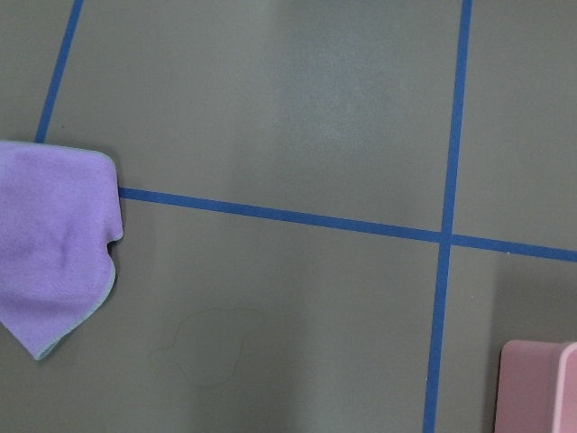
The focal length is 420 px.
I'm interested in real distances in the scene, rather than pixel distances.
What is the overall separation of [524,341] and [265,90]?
31.8cm

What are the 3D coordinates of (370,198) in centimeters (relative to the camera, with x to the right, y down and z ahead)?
(7.5, -1.5, 38.9)

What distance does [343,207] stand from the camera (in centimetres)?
38.8

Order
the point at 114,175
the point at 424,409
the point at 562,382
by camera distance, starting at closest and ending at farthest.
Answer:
1. the point at 562,382
2. the point at 424,409
3. the point at 114,175

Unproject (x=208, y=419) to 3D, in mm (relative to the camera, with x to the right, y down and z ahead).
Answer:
(-70, 177, 361)

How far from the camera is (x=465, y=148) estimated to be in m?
0.394

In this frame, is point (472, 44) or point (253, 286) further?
point (472, 44)

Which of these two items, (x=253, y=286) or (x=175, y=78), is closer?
(x=253, y=286)

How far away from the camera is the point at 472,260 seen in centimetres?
37.6

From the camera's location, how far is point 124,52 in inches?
16.65

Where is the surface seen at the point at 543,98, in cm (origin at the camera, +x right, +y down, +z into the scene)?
(24.4, -11.2, 39.9)

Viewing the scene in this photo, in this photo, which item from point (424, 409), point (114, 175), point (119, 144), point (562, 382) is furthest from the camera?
point (119, 144)

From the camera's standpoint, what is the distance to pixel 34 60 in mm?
425

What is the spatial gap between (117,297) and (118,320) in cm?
2.1

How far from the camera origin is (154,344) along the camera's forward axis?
373mm

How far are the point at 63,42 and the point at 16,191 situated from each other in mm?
182

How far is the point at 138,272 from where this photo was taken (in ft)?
1.260

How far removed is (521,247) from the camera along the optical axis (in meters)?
0.376

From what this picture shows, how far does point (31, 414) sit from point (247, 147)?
0.308 m

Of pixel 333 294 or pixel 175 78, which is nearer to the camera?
pixel 333 294

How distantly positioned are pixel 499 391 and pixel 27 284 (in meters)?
0.407

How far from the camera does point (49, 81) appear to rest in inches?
16.55

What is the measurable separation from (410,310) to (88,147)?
0.341 m
